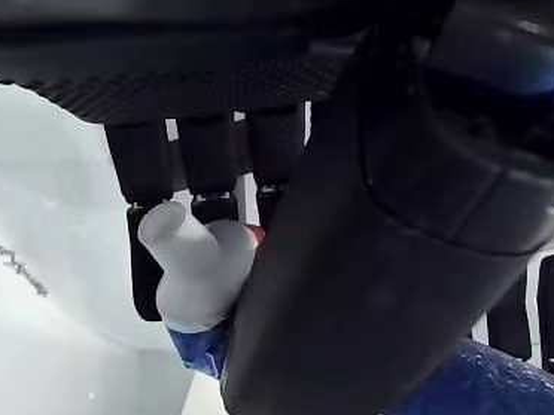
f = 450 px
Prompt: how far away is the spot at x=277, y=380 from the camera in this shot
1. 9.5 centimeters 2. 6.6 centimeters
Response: 2

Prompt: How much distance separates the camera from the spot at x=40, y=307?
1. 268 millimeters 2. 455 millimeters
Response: 2

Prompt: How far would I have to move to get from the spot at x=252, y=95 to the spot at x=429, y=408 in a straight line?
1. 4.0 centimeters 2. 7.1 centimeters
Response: 2

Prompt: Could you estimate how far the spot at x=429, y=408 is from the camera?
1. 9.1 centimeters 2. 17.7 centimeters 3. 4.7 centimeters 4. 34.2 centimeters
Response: 1

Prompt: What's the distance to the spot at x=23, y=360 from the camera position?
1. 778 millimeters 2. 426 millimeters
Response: 2

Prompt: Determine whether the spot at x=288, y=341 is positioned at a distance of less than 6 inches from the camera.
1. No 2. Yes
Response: 2

